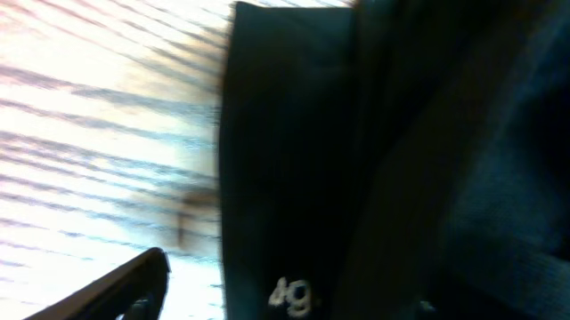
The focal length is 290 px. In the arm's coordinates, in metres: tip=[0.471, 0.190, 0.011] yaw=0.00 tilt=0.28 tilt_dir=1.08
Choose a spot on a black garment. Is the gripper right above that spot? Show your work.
Black garment: pixel (394, 112)
Where the gripper would land: (278, 250)
Error right in the image ≈ 0.040 m
Error up in the image ≈ 0.049 m
Image right, in the arm's axes = (cos(yaw), sin(yaw)) = (cos(0.00), sin(0.00)) = (1.000, 0.000)
Image up, in the arm's axes = (-sin(yaw), cos(yaw)) = (0.000, 1.000)
Move = error right × image right + error up × image up = 0.040 × (1.000, 0.000) + 0.049 × (0.000, 1.000) = (0.040, 0.049) m
Target = tip + move = (0.471, 0.190) + (0.040, 0.049) = (0.511, 0.239) m
Length of the move = √(0.040² + 0.049²) = 0.063 m
Lined up (within 0.02 m)? 0.063 ≥ 0.02, so no
